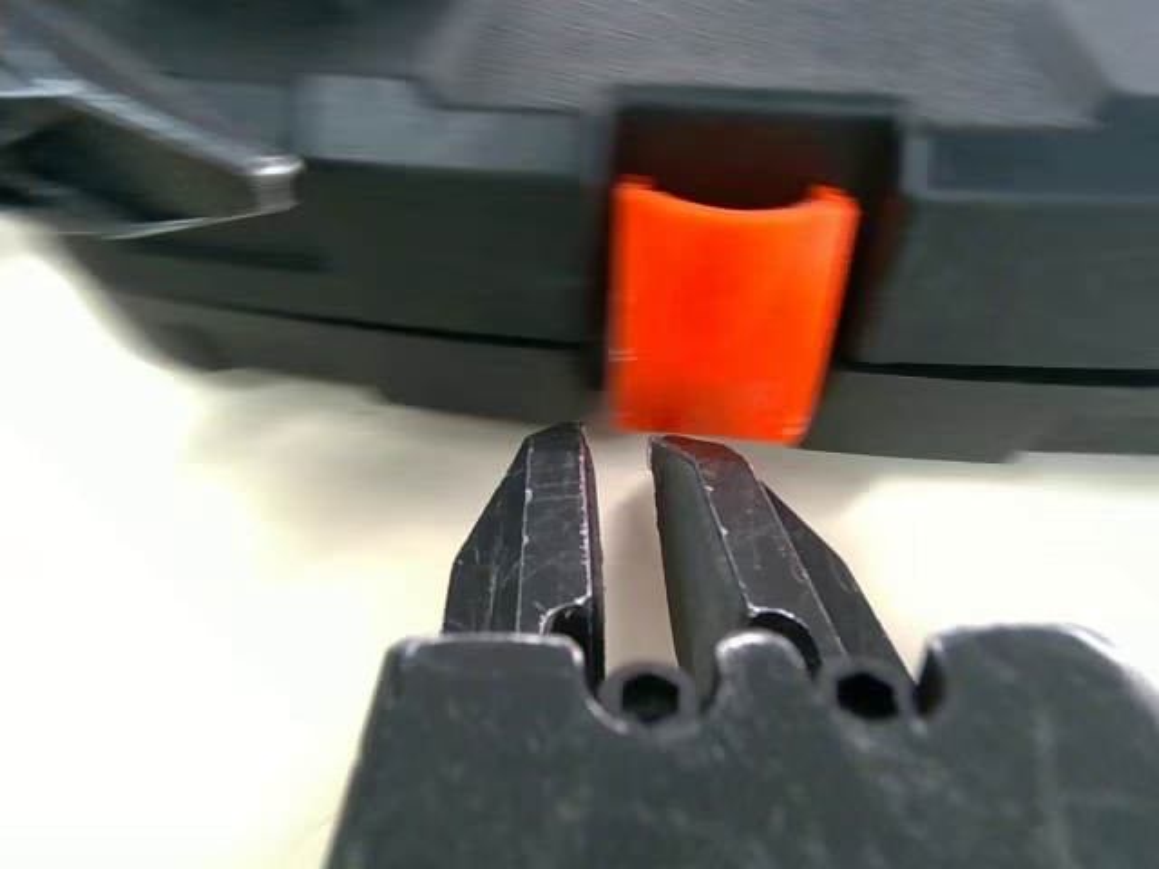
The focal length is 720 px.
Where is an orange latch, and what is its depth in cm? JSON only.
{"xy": [725, 310], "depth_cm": 8.8}
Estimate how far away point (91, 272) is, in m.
0.112
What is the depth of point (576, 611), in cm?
6.3
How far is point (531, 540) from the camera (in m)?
0.071
